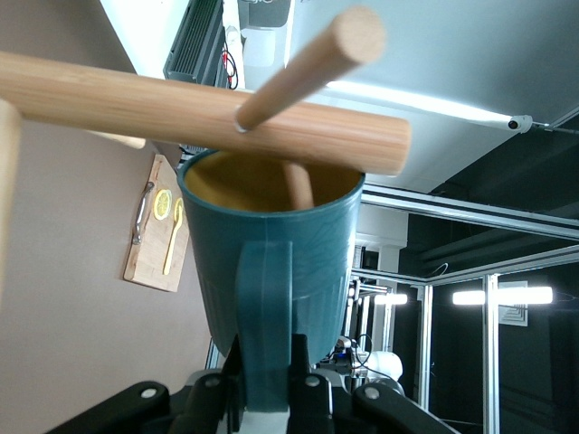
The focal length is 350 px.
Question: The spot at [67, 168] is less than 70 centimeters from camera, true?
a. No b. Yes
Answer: b.

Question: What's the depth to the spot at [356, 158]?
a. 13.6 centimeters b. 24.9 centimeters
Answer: a.

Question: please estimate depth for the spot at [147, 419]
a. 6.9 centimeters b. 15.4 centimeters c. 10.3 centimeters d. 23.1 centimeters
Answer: c.

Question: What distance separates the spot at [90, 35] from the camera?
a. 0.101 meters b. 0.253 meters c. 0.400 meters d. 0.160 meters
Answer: c.

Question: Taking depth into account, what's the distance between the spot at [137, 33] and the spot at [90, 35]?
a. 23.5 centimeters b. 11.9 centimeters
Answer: b.

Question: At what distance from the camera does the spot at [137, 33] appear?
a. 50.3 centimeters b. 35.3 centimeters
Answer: a.

